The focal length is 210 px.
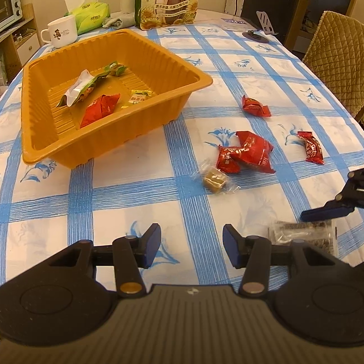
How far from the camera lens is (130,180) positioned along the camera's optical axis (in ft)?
0.71

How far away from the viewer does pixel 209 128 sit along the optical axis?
0.859 feet

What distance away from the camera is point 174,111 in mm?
243

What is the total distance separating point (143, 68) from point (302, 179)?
29.1 cm

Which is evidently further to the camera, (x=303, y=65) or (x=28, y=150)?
(x=303, y=65)

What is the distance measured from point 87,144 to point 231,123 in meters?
0.18

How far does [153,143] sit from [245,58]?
1.073ft

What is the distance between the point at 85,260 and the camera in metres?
0.07

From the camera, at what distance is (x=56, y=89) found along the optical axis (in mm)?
304

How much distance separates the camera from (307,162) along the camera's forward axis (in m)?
0.24

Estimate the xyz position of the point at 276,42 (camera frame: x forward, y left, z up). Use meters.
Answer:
(0.497, -0.291, 0.435)

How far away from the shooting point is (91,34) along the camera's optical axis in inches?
18.49

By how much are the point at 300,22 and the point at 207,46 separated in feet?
8.77

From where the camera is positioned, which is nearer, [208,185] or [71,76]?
[208,185]

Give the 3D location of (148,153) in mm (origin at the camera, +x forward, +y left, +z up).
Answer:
(236, 39, 32)

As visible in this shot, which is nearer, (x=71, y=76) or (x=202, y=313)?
(x=202, y=313)

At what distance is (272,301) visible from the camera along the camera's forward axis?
0.170 feet
